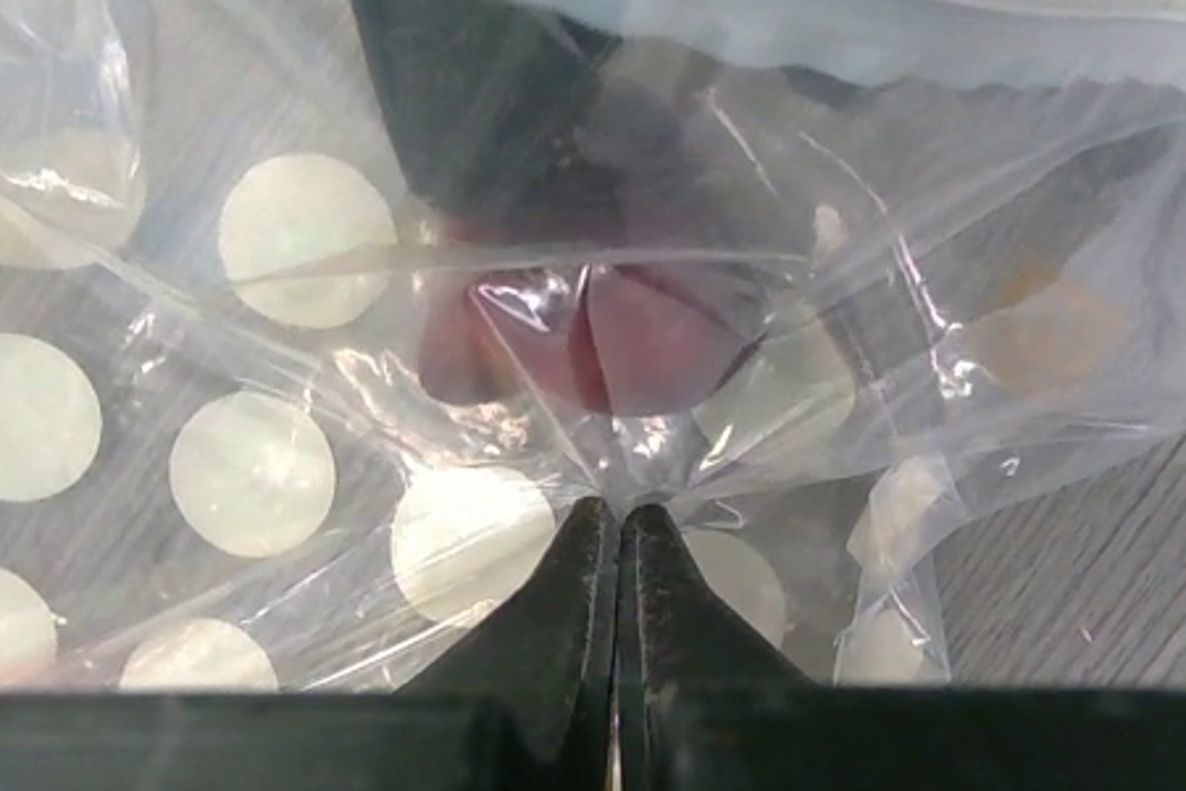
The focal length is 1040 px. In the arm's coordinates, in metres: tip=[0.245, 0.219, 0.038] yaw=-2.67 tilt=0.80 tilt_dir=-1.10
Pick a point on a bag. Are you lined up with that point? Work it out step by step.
Bag: pixel (124, 419)
Going straight down, the gripper lands at: (619, 499)
Offset right in the picture ≈ -0.087 m
Offset up in the picture ≈ 0.012 m
Picture right, in the arm's axes = (cos(yaw), sin(yaw)) = (cos(-2.67), sin(-2.67)) = (-0.891, -0.454)
Picture up, in the arm's axes = (-sin(yaw), cos(yaw)) = (0.454, -0.891)
Move = offset right × picture right + offset up × picture up = -0.087 × (-0.891, -0.454) + 0.012 × (0.454, -0.891) = (0.083, 0.029) m
Goal = tip + move = (0.245, 0.219) + (0.083, 0.029) = (0.328, 0.248) m
Distance to move = √(0.083² + 0.029²) = 0.088 m
Lined up (within 0.02 m)? 0.088 ≥ 0.02, so no
